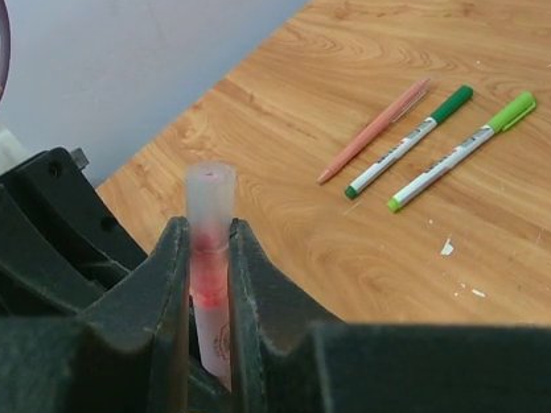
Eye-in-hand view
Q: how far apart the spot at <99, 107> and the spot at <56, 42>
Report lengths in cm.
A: about 11.4 cm
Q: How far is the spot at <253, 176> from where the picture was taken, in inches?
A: about 21.7 in
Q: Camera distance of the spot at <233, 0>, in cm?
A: about 77.3 cm
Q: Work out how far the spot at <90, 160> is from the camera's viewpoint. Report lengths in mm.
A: about 773 mm
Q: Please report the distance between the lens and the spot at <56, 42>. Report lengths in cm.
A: about 67.7 cm
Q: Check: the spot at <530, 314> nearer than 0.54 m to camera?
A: yes
